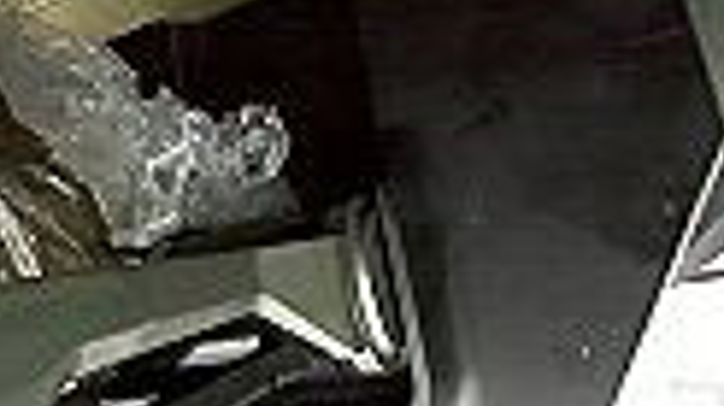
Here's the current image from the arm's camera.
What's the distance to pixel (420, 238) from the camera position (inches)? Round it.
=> 16
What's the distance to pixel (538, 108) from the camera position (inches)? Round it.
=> 16
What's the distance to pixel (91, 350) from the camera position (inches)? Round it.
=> 7
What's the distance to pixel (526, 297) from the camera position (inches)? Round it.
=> 15
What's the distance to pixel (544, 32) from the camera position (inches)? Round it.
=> 16
